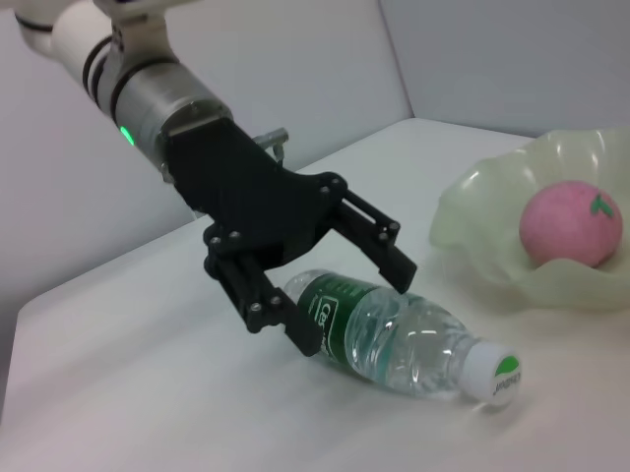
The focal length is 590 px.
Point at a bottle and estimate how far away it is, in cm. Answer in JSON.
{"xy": [401, 341], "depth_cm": 34.6}
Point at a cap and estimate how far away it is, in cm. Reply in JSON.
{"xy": [490, 371], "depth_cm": 30.8}
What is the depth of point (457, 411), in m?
0.348
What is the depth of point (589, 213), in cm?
39.3
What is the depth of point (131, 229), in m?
0.808
